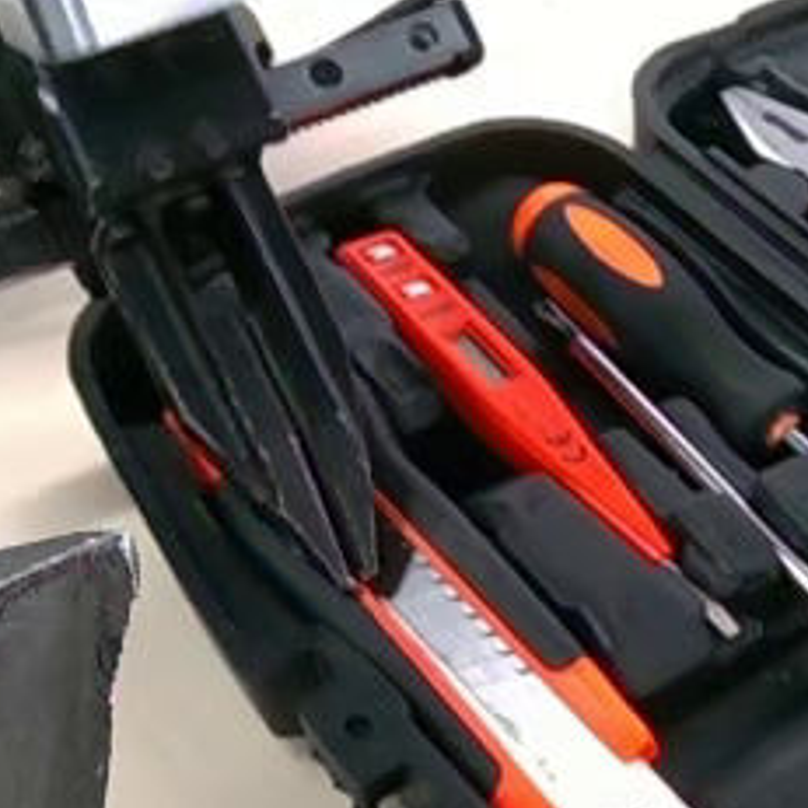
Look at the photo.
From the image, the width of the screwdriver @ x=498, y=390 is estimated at 1.7 centimeters.
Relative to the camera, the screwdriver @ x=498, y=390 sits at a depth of 27.8 centimeters.
